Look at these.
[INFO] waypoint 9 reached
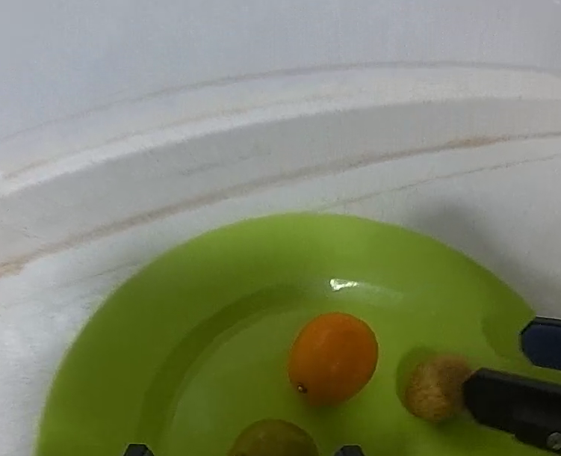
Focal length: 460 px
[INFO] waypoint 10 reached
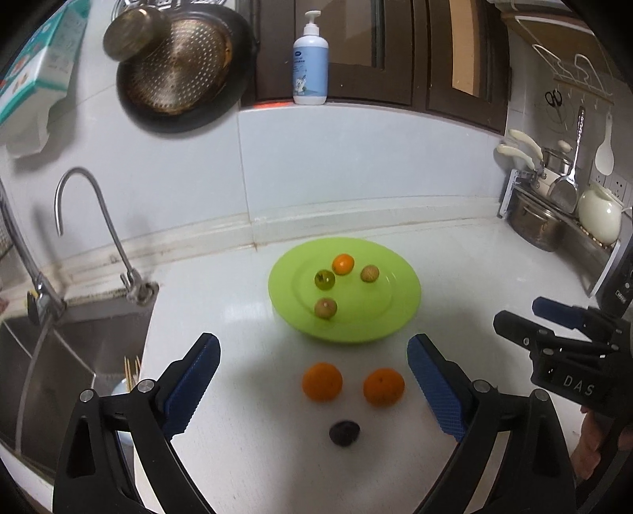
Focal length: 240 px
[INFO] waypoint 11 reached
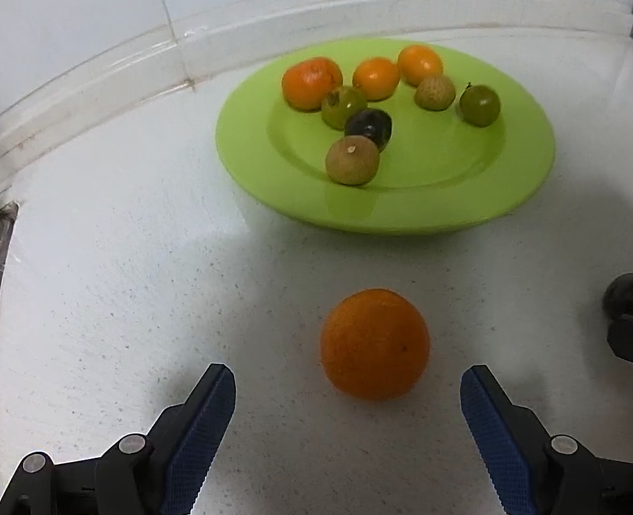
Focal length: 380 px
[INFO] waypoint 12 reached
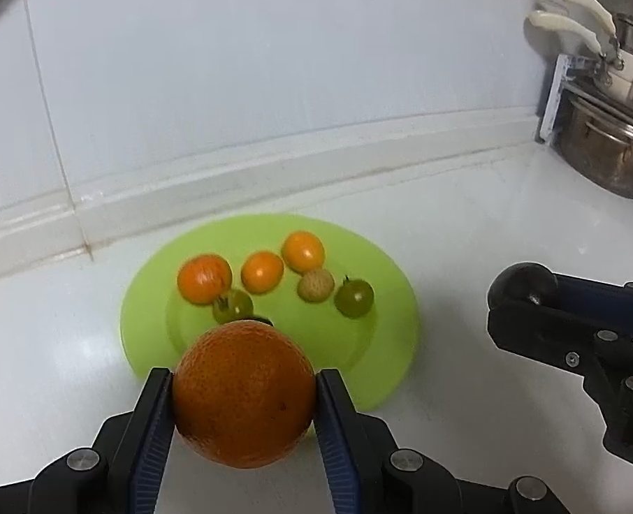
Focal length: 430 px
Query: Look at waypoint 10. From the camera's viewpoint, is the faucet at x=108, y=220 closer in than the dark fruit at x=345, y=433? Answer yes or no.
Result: no
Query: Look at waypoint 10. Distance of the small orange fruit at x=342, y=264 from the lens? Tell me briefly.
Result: Depth: 353mm.
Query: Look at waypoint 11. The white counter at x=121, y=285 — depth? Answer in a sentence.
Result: It's about 181mm away.
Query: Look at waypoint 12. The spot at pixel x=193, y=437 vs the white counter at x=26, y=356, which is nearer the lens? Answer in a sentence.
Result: The spot at pixel x=193, y=437 is closer.
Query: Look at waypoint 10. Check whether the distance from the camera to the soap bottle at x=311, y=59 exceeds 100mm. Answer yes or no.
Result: yes
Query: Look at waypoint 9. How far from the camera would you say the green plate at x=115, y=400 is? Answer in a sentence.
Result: Its depth is about 142mm.
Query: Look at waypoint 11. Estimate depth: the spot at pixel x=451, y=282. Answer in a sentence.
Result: I'd estimate 161mm.
